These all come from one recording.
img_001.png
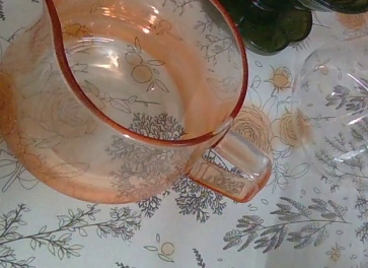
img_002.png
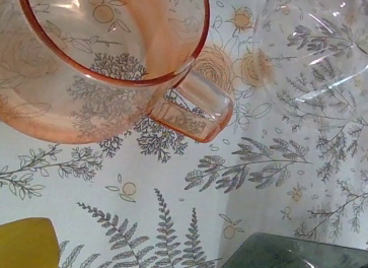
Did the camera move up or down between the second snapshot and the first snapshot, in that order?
up
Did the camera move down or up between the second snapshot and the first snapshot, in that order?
up
